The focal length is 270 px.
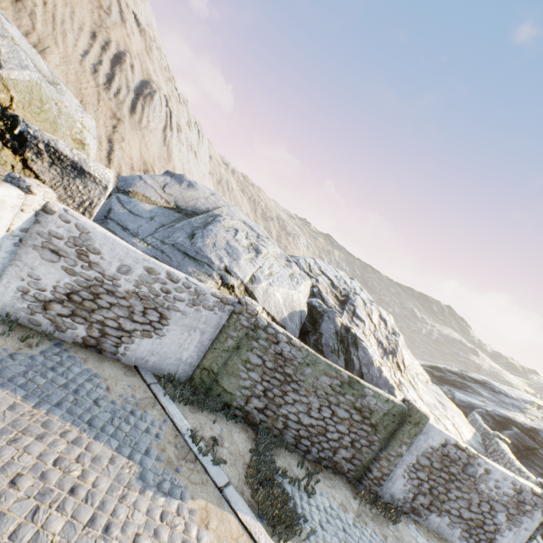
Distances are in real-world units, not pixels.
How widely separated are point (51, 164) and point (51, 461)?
680 cm

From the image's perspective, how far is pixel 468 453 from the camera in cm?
879

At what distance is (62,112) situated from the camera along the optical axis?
31.1ft

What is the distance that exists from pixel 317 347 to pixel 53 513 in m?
8.83

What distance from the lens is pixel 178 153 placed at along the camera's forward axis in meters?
34.5

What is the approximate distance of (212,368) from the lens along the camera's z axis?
805 centimetres

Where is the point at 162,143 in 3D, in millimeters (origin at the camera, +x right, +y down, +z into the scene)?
(-12492, -14631, 31109)

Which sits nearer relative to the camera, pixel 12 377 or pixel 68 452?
pixel 68 452

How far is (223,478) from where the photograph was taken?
236 inches

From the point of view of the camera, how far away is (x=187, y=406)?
7.50 meters

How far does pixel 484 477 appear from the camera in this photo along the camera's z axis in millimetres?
8898

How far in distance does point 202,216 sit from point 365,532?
11.7m

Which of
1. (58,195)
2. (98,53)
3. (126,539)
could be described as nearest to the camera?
(126,539)

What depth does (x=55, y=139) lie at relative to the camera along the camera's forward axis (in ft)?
23.5

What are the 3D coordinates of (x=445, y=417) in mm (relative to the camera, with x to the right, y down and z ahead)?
(9711, 8144, 15195)

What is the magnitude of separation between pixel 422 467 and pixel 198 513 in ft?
24.4

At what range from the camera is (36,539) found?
3574 millimetres

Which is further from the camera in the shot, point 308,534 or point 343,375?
point 343,375

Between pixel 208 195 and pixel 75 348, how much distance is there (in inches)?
370

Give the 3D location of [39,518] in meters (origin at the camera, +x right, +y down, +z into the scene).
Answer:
(-3.22, 3.43, 3.77)

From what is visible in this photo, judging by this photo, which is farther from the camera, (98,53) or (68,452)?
(98,53)

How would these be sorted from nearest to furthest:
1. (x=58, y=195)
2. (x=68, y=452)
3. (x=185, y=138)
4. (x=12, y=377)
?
1. (x=68, y=452)
2. (x=12, y=377)
3. (x=58, y=195)
4. (x=185, y=138)

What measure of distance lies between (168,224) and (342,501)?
34.3ft
